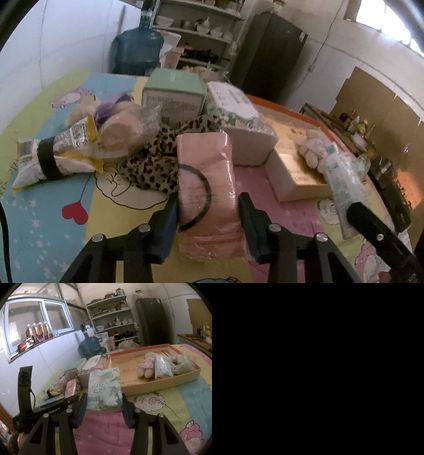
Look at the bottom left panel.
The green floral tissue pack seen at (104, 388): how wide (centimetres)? ~5.1 centimetres
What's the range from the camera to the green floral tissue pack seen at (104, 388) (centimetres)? ~11.7 centimetres
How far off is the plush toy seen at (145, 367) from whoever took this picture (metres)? ~0.198 metres
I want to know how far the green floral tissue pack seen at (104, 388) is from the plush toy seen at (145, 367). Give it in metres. ~0.142 metres
